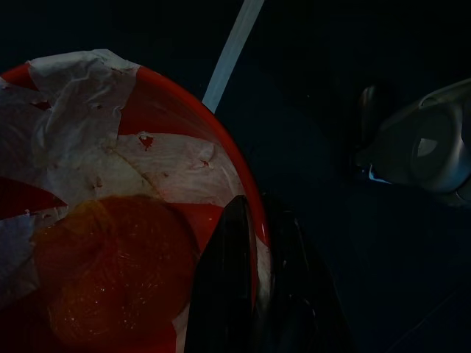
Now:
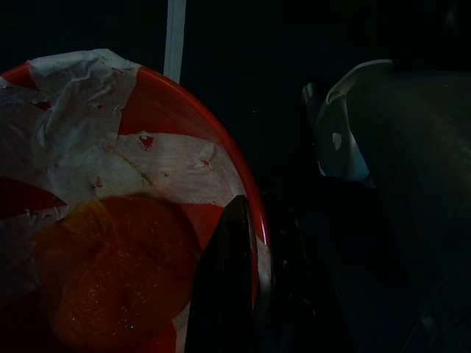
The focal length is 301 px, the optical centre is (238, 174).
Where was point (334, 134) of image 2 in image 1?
[423, 140]
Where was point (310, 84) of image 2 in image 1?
[372, 87]
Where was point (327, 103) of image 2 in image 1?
[420, 107]
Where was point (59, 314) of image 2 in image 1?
moved
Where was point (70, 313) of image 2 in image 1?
moved
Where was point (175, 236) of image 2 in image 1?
moved
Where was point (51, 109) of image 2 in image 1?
on the gripper
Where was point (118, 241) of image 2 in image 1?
moved
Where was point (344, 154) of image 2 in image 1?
[433, 162]
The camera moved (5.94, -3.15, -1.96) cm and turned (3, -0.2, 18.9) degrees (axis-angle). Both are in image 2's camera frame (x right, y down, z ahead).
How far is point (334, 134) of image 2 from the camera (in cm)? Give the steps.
In image 1: (423, 140)
Lens distortion: small
With the camera's turn undone = (423, 140) rotated by (-3, 0.2, -18.9) degrees = (404, 98)
Parallax in x = 404 - 334 = 70 px
Pixels from centre = 404 - 238 = 166 px
Depth = (focal length * move right - pixels from centre * move ahead) / parallax = (301 * 5.94 - 166 * (-1.96)) / 70 = (1787.94 - (-325.36)) / 70 = 2113.3 / 70 = 30.2 cm
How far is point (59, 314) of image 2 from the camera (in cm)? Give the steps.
In image 1: it moved, so can't triangulate
Depth ≈ 13.1 cm
